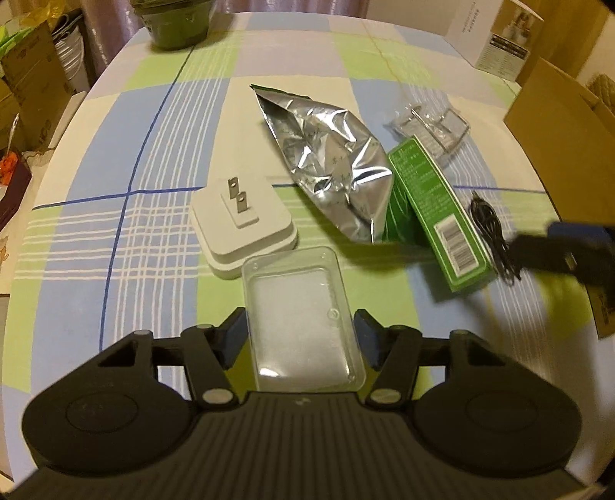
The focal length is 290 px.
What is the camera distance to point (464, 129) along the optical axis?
251 mm

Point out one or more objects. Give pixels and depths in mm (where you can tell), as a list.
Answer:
- clear plastic tray (302, 319)
- black cable (492, 235)
- silver foil pouch (331, 169): 196 mm
- white plug adapter (244, 227): 175 mm
- green box (438, 208): 173 mm

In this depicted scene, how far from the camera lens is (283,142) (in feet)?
0.72

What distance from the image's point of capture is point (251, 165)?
23.5cm

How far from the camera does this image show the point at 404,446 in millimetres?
43

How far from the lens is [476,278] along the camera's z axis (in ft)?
0.49

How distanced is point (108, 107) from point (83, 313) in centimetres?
25.5

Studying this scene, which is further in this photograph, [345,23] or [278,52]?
[345,23]

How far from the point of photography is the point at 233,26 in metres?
0.38

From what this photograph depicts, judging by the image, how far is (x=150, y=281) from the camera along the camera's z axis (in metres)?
0.18

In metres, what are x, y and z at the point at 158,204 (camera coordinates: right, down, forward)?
(-0.116, -0.032, 0.209)

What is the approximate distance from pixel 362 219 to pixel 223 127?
6.77 inches

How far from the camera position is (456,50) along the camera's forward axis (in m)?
0.45

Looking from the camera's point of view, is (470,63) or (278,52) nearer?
(278,52)

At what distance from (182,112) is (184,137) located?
0.148 feet

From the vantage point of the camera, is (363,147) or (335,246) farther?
(335,246)

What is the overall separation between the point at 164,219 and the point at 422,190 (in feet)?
0.63

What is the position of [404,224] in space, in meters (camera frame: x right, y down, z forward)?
(0.068, -0.013, 0.182)
